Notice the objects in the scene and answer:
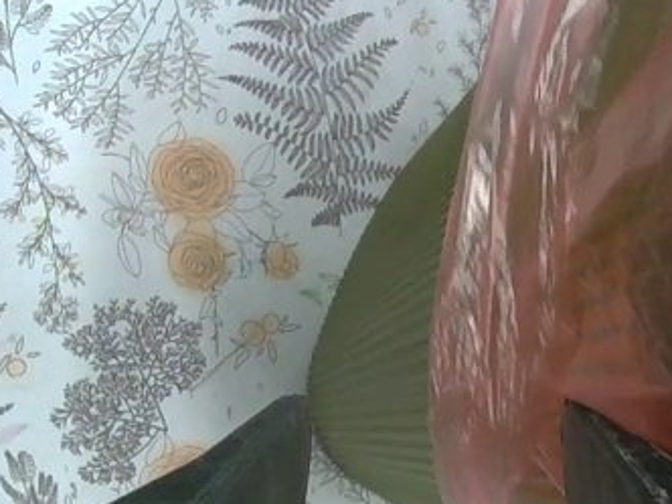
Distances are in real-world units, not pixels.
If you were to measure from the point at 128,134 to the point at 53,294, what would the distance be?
0.083m

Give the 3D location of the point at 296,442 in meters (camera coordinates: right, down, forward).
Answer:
(-0.006, 0.032, 0.133)

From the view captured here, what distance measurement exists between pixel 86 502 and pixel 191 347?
0.081m

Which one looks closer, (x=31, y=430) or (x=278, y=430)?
(x=278, y=430)

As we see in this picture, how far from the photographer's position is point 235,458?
110 mm

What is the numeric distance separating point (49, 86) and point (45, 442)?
0.162 m

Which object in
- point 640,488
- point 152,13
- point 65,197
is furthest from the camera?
point 152,13

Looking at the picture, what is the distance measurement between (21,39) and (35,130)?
0.044 metres

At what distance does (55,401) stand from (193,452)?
0.205 feet

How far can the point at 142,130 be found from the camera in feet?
1.302

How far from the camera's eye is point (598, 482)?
0.365ft

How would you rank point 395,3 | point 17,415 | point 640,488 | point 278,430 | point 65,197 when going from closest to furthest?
point 640,488 → point 278,430 → point 17,415 → point 65,197 → point 395,3

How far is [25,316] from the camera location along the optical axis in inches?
14.25

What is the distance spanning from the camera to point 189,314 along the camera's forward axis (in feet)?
1.252

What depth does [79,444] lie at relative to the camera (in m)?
0.355

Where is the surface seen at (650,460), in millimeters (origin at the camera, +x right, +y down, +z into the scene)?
(43, 28, 103)

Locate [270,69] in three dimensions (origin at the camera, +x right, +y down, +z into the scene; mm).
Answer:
(-32, -93, 424)

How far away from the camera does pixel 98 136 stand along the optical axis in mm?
390

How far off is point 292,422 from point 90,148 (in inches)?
11.26

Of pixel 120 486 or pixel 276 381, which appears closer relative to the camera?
pixel 120 486

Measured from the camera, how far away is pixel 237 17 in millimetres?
426

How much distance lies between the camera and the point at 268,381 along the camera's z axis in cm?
38.4

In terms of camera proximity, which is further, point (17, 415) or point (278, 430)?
point (17, 415)
